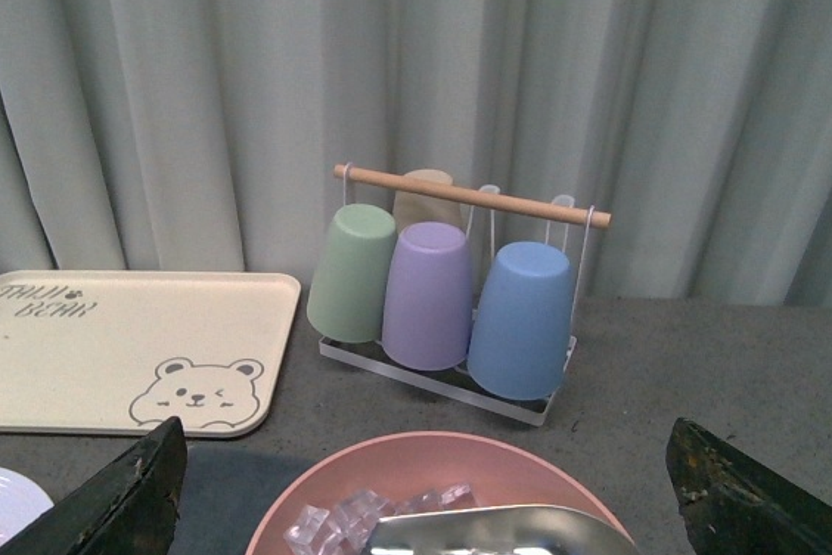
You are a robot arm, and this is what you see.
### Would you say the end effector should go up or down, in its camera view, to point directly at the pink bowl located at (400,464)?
down

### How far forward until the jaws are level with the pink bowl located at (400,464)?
18.8 centimetres

